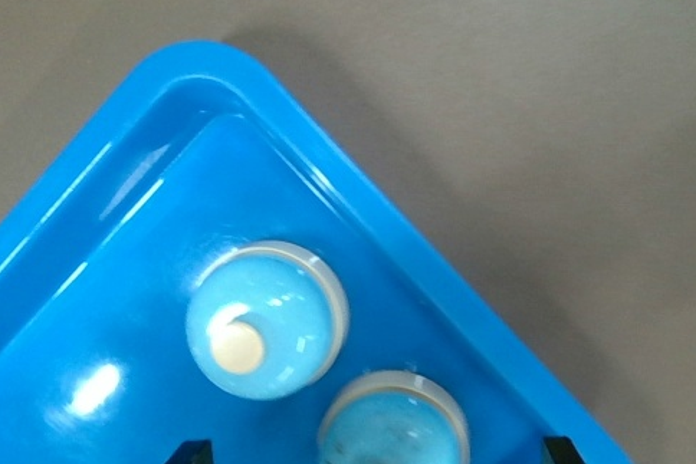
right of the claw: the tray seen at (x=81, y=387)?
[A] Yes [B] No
[B] No
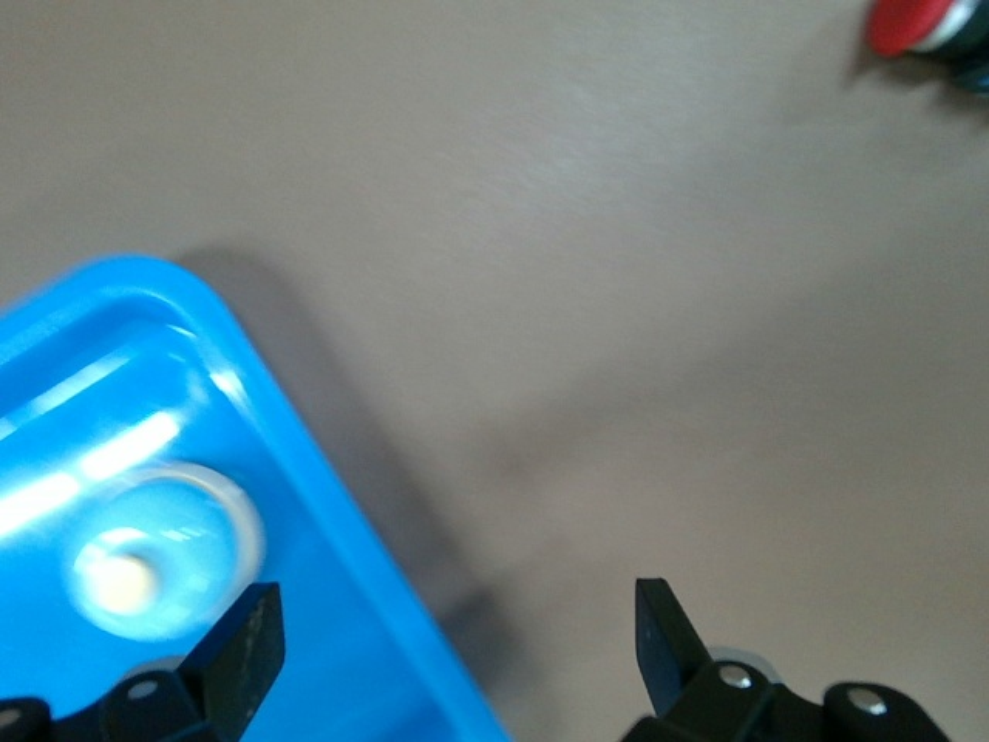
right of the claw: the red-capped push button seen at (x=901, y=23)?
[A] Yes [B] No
[A] Yes
